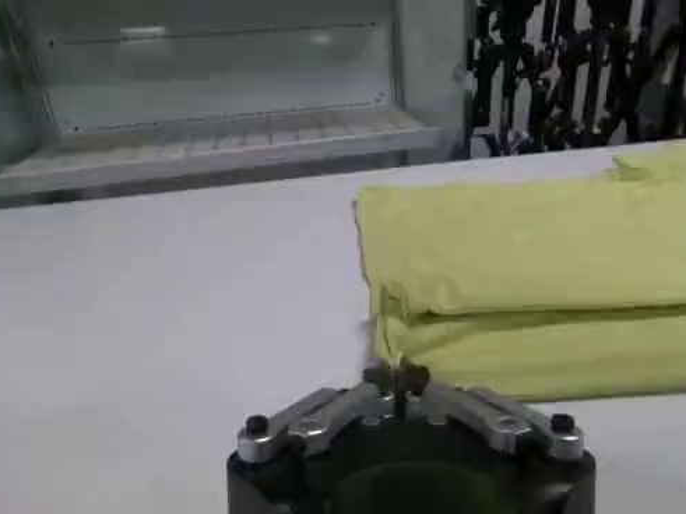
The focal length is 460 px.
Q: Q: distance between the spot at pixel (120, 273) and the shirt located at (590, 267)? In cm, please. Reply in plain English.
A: My estimate is 33.6 cm.
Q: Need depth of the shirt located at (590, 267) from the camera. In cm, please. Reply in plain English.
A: It's 30.3 cm away.
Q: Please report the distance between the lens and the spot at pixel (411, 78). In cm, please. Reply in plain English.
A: It's about 114.4 cm away.
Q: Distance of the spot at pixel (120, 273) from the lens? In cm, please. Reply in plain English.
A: Somewhere near 35.1 cm.
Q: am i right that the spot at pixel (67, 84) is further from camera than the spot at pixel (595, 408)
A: yes
